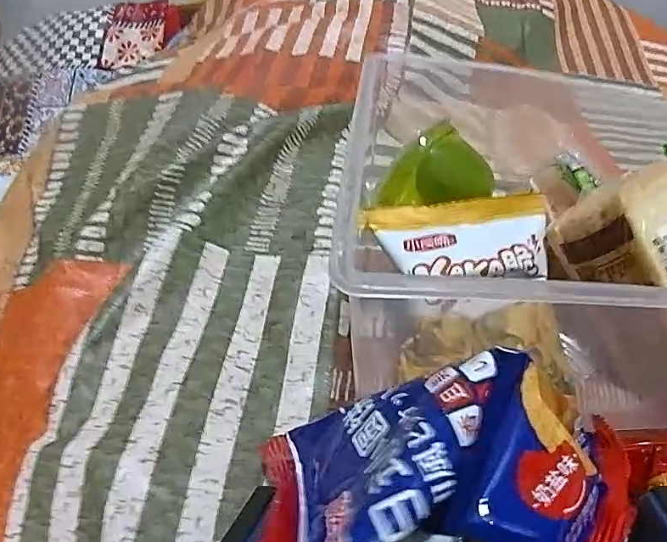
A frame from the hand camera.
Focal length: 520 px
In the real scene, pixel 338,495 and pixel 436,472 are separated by 2.0 cm, point to point.
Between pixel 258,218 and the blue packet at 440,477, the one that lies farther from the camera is pixel 258,218.
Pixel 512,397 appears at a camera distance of 10.1 cm.
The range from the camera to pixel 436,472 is 9.2 cm.
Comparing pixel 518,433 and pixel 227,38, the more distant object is pixel 227,38.
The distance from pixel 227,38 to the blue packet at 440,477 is 48.1 cm.
